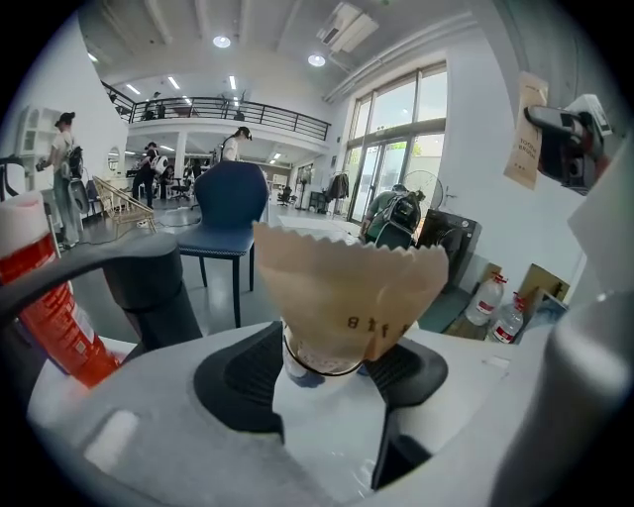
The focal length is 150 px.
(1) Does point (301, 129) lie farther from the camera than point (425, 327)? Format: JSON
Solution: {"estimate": true}
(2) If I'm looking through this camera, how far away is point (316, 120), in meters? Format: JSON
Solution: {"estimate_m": 4.61}
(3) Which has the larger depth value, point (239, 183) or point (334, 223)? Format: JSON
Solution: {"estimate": "point (334, 223)"}
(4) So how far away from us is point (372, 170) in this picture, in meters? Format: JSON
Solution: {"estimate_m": 3.71}
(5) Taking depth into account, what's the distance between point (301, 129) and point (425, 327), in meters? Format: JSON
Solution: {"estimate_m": 6.37}
